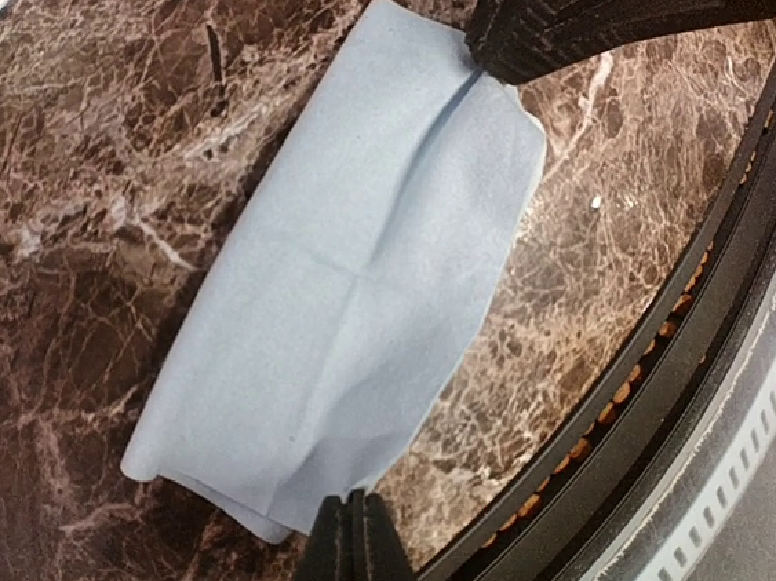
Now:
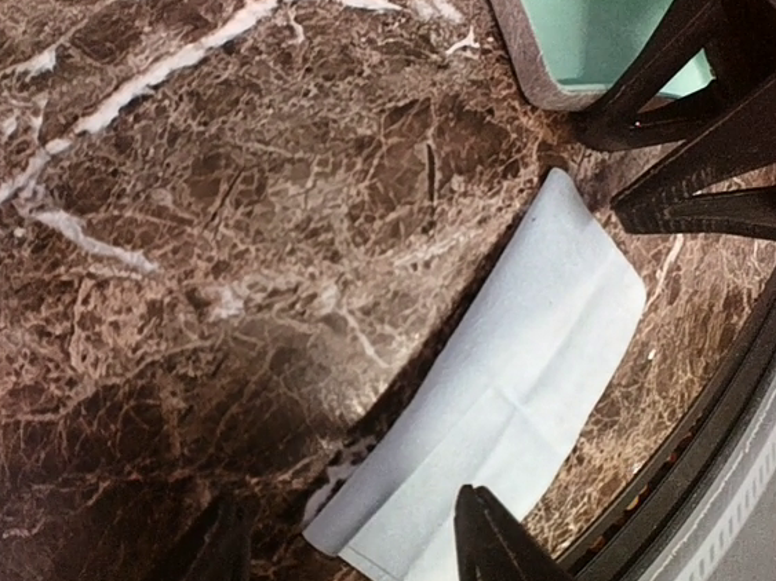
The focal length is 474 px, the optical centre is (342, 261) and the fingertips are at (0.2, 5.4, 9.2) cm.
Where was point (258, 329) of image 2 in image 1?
[57, 260]
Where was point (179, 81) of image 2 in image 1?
out of view
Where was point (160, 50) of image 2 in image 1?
out of view
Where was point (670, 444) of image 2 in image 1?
[658, 312]
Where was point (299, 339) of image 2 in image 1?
[98, 260]
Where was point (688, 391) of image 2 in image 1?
[669, 243]
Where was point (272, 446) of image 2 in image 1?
[97, 378]
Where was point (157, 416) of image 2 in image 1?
out of view
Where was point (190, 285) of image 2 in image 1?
out of view
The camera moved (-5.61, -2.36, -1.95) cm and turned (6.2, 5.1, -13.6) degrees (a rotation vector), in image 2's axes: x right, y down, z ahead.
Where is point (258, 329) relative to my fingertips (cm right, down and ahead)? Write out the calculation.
Same point in image 1: (57, 260)
Lens distortion: too large to triangulate
Estimated depth ≈ 11.4 cm
Right of the camera = (x - centre x) · depth / focal length = (258 - 342) · 11.4 / 474 = -2.0 cm
Down from the camera = (y - centre y) · depth / focal length = (329 - 261) · 11.4 / 474 = 1.6 cm
Offset = (right, down, depth) - fingertips = (-2.0, 1.6, 11.4) - (0.2, 5.4, 9.2) = (-2.2, -3.8, 2.2) cm
Is that point where the fingertips would close? no
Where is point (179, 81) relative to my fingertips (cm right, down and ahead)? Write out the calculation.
Same point in image 1: out of view, so can't triangulate
Estimated depth ≈ 11.2 cm
Right of the camera ≈ -4.2 cm
Down from the camera ≈ -4.7 cm
Offset = (right, down, depth) - fingertips = (-4.2, -4.7, 11.2) - (0.2, 5.4, 9.2) = (-4.4, -10.1, 2.0) cm
Is that point where the fingertips would close? no
